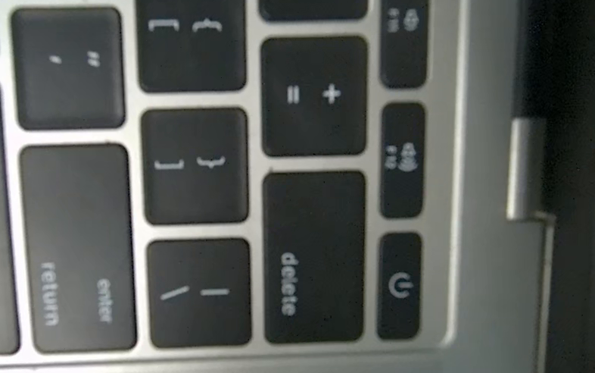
How far from the camera would you say pixel (10, 300) is? Tell me briefly. Approximately 7.4 centimetres.
Estimate the real-world distance between pixel (185, 252) and pixel (579, 188). Tell me briefly. Roughly 6.4 centimetres.
In this photo, does pixel (185, 252) lie less than 20 centimetres from the point the shot was taken from? Answer yes or no. yes
camera to pixel (579, 188) distance pls
Tell me briefly. Depth: 9.0 centimetres.
What distance separates pixel (358, 211) from the camera? Tell me briefly. Maybe 8.3 centimetres.
How far does pixel (590, 65) lie from the point of view of this shot? Answer in a sentence. It's about 8.8 centimetres away.
